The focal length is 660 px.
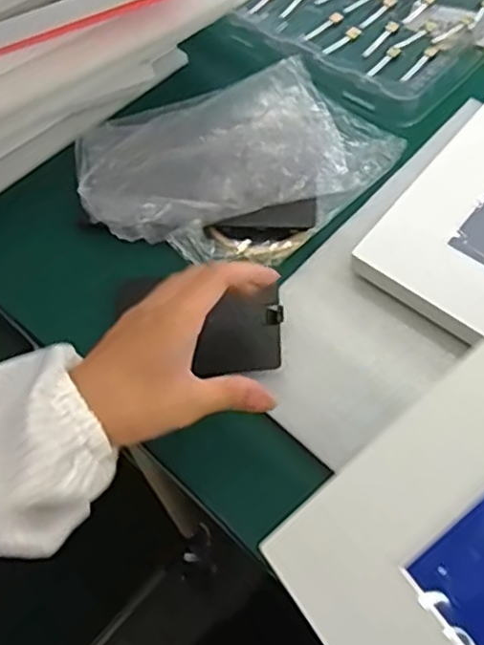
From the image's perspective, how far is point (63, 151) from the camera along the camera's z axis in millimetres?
579

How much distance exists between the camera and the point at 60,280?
0.53 meters

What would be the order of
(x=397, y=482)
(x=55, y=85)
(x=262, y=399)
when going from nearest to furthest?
(x=397, y=482) < (x=262, y=399) < (x=55, y=85)

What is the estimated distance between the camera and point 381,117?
0.55m

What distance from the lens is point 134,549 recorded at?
1.00 meters

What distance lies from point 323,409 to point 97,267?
0.21 meters

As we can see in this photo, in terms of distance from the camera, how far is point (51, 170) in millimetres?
570

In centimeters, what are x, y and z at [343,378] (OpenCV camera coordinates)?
(6.9, 3.7, 45.1)

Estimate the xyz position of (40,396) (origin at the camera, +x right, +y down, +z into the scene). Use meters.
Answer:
(-0.098, 0.035, 0.330)

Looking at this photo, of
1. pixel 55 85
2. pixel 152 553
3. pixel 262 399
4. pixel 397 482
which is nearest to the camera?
pixel 397 482

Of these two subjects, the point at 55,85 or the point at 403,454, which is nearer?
the point at 403,454

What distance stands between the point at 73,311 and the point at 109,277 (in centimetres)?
3.8

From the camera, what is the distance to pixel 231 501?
447 mm

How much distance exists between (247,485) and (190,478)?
0.04 m

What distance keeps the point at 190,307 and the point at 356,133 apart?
272mm

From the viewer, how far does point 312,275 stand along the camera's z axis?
19.23 inches

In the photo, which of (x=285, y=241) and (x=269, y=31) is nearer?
(x=285, y=241)

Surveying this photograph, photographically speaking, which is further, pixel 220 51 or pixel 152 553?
pixel 152 553

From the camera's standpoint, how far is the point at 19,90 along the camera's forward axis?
48.1cm

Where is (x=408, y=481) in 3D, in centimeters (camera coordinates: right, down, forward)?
(7.8, 7.3, 31.5)

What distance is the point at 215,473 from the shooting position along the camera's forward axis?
1.484 ft

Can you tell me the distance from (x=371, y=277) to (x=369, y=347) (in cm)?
5.0

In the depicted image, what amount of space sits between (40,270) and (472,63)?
42.4cm
